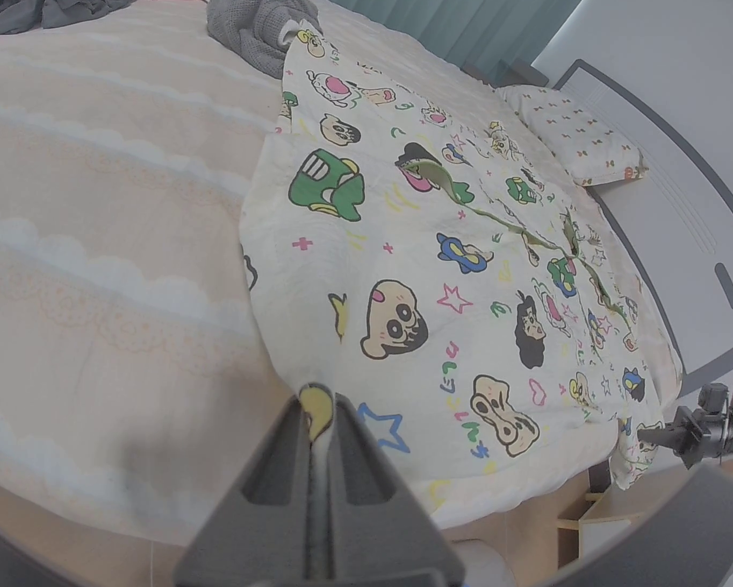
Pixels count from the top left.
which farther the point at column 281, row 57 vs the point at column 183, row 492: the point at column 281, row 57
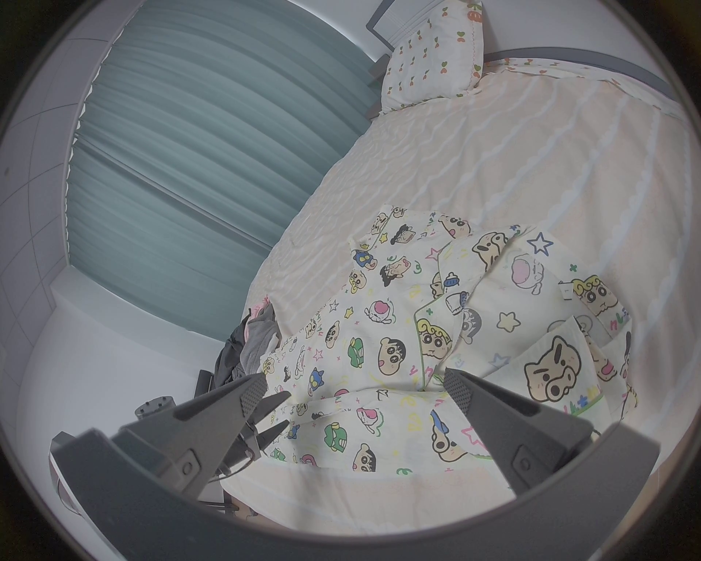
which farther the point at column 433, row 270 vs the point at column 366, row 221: the point at column 366, row 221
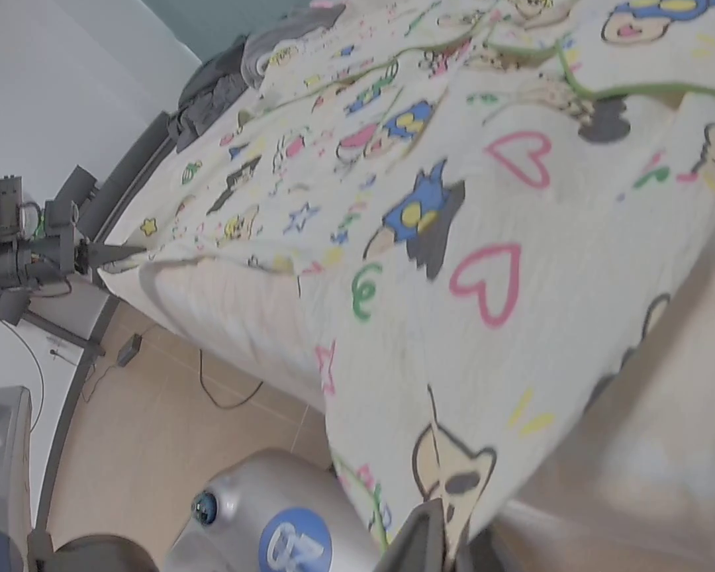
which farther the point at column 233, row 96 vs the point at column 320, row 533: the point at column 233, row 96
